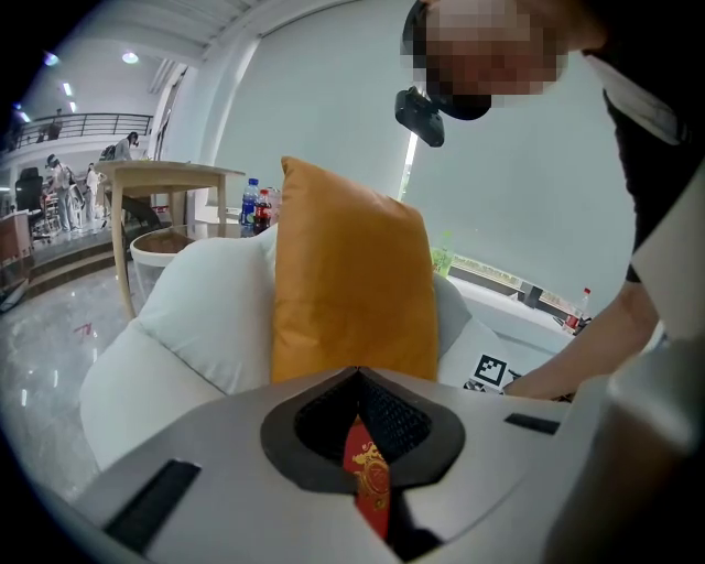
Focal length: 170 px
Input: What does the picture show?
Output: A gripper faces a white sofa with an orange-brown cushion on it, with a person leaning in on the right and a table and other people in the background on the left.
Input: At what distance from the camera does the point at x=280, y=377 appear?
Output: 22.5 cm
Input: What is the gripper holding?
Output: A red item with gold markings
Input: What's the z-distance of the cushion at x=346, y=288 from the camera?
Output: 25.2 cm
Input: Give the depth of the point at x=381, y=202 relative to the camera.
Output: 31.6 cm
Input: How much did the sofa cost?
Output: I can't tell the sofa's price from a photo.
